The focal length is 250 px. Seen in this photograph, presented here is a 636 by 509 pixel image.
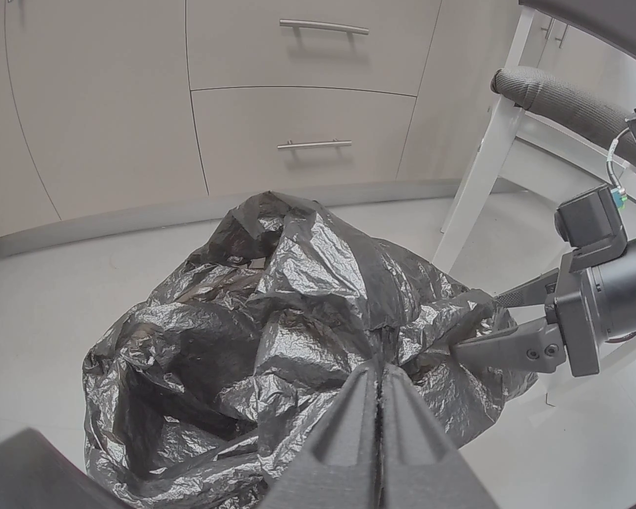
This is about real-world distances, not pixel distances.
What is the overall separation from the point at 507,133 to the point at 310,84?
0.374m

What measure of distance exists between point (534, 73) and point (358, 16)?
0.362m

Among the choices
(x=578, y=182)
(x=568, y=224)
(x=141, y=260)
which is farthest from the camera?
(x=141, y=260)

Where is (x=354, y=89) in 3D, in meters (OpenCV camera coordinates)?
(0.060, -0.323, 0.438)

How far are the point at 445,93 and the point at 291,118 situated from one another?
14.04 inches

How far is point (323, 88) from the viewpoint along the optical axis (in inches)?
16.79

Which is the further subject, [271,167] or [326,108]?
[271,167]

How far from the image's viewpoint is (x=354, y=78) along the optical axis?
420 millimetres

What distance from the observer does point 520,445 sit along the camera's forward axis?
0.287 meters

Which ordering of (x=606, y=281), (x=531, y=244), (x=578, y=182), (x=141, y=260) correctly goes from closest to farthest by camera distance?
(x=606, y=281), (x=578, y=182), (x=141, y=260), (x=531, y=244)

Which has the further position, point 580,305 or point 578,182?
point 578,182

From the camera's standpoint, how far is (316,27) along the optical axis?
12.72 inches

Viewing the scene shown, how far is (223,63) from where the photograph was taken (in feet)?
1.175

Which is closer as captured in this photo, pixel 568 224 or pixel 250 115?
pixel 568 224

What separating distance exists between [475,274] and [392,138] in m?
0.396

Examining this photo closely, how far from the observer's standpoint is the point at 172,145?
1.446ft

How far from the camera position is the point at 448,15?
1.090 feet

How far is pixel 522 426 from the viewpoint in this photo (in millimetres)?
309

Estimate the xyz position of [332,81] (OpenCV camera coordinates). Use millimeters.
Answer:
(15, -323, 419)

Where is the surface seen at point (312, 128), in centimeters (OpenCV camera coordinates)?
(-1.9, -25.4, 48.3)

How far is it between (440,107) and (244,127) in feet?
1.444

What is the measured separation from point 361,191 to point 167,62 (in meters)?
0.538

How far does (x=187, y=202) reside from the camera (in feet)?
1.942
